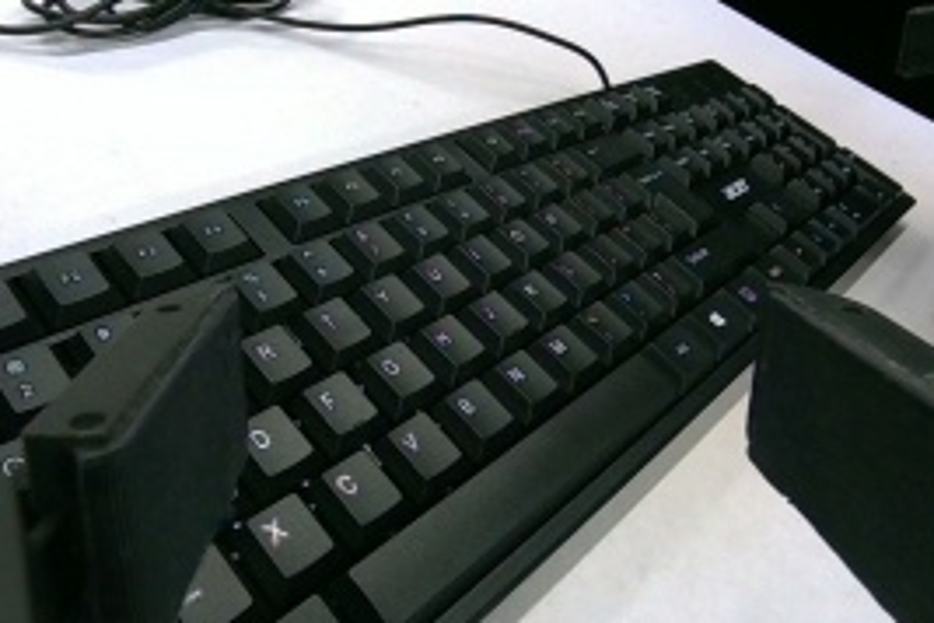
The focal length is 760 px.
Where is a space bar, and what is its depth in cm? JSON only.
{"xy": [397, 586], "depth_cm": 14.9}
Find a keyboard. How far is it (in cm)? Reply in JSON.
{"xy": [501, 281], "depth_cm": 22.7}
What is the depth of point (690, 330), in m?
0.234
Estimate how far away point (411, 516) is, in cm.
16.6
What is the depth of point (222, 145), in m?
0.265
